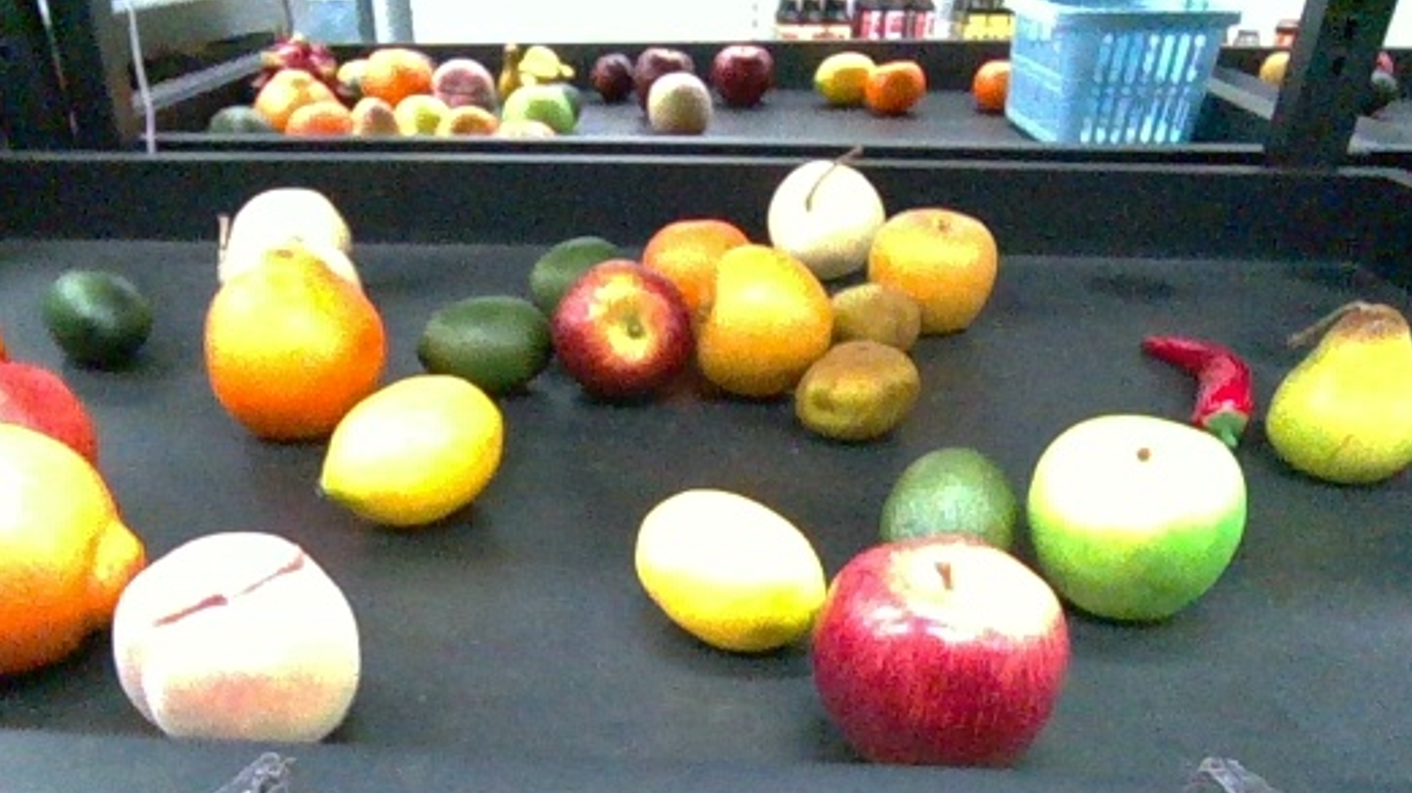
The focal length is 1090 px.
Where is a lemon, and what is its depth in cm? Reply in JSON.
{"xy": [729, 568], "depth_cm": 41.3}
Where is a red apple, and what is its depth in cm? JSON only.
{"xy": [943, 650], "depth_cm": 32.8}
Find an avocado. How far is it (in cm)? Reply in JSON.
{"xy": [951, 498], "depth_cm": 46.7}
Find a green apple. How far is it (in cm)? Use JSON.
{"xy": [1136, 511], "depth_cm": 42.6}
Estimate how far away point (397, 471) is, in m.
0.50
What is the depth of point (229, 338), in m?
0.58
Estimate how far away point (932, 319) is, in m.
0.74
